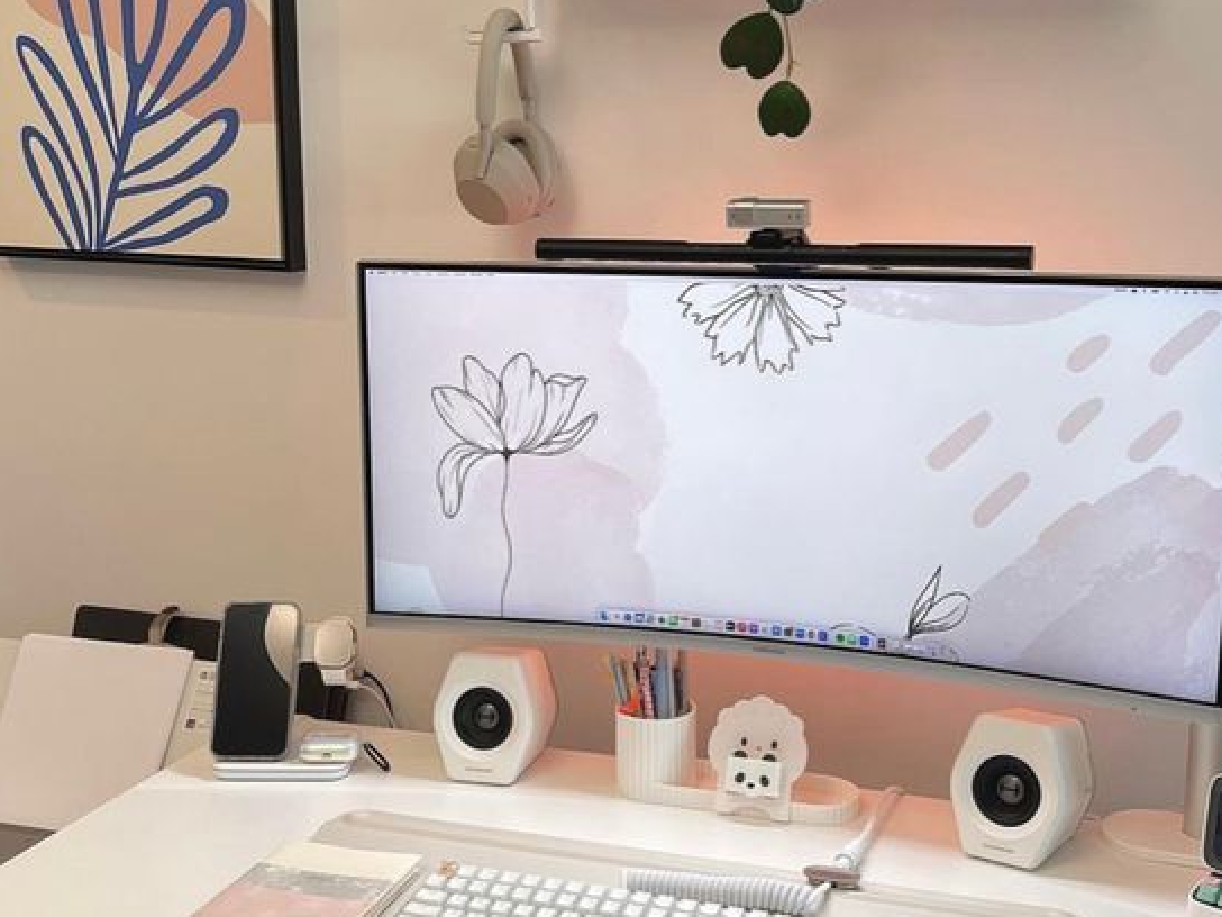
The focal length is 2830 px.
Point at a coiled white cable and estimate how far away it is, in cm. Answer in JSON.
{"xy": [733, 891], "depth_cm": 233.6}
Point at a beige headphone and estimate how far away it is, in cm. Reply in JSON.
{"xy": [508, 144], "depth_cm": 264.1}
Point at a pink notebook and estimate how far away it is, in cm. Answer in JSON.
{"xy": [295, 906], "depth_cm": 231.1}
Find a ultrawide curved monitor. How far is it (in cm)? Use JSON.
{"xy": [818, 466], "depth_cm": 244.9}
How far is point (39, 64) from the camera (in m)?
2.89
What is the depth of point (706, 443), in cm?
248.3
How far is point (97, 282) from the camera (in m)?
2.95
